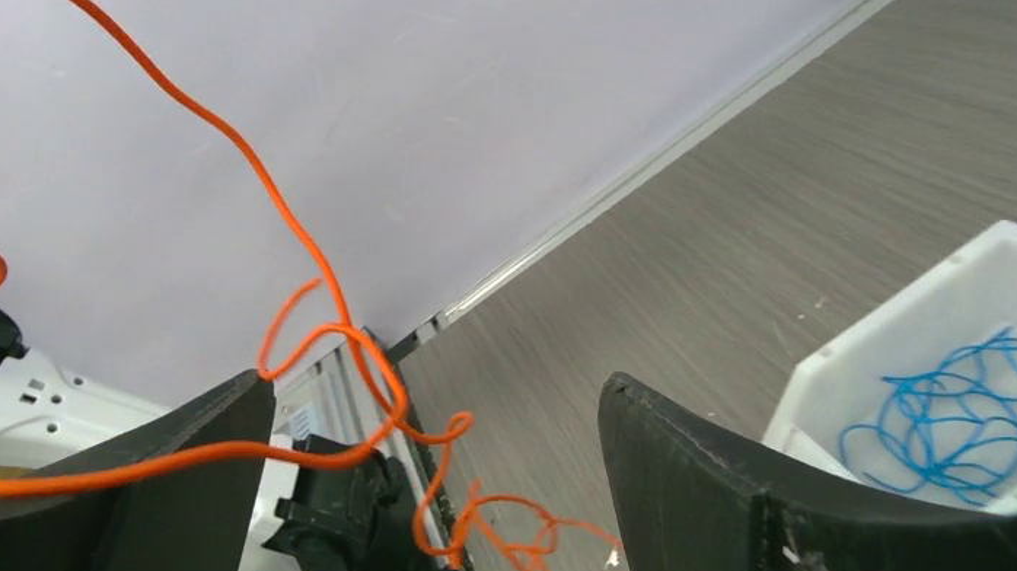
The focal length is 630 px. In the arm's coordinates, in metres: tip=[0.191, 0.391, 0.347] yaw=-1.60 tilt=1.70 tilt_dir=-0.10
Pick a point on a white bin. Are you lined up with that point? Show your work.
White bin: at (994, 287)
Spot straight below the gripper: below the image
Offset right in the image ≈ 0.220 m
Offset up in the image ≈ 0.184 m
Image right, in the arm's axes = (cos(yaw), sin(yaw)) = (cos(-1.60), sin(-1.60)) = (-0.029, -1.000)
Image up, in the arm's axes = (-sin(yaw), cos(yaw)) = (1.000, -0.029)
Move = offset right * image right + offset up * image up = 0.220 * (-0.029, -1.000) + 0.184 * (1.000, -0.029) = (0.178, -0.225) m
New position = tip + move = (0.191, 0.391) + (0.178, -0.225) = (0.369, 0.166) m
Distance to move = sqrt(0.178^2 + (-0.225)^2) = 0.287 m
Lined up (within 0.02 m)? 0.287 >= 0.02, so no
